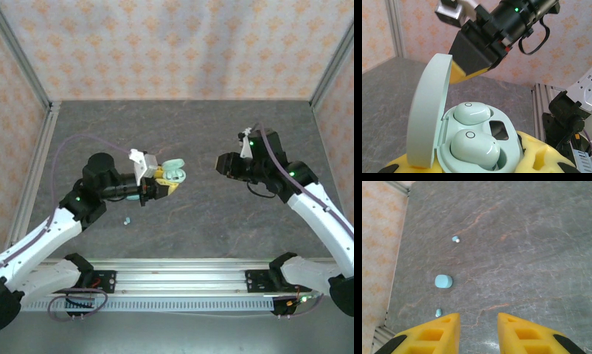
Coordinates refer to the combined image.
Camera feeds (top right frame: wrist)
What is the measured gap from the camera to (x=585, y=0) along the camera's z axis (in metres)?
0.542

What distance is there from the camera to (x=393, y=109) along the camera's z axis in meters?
0.502

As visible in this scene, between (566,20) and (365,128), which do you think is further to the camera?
(566,20)

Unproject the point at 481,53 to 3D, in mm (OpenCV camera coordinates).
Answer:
(6, -42, 197)

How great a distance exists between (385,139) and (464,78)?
1.094 ft

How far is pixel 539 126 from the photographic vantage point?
0.511 m

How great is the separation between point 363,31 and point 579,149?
88.4 cm

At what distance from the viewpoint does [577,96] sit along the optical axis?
384mm

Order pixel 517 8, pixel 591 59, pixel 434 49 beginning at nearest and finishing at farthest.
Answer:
1. pixel 517 8
2. pixel 591 59
3. pixel 434 49

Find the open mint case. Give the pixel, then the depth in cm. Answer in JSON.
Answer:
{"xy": [428, 110], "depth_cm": 5.4}

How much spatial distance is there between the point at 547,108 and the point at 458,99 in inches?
13.24

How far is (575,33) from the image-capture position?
601 mm

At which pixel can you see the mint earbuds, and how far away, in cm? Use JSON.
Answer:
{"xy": [474, 148], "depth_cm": 6.1}

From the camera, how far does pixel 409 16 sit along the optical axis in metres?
0.732

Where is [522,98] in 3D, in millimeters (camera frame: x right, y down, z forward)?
(185, 46, 632)

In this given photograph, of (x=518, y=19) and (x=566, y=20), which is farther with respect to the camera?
(x=566, y=20)

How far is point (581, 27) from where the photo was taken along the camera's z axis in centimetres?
58.6

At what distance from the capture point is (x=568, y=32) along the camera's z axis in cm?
60.5

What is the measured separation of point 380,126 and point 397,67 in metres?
0.366
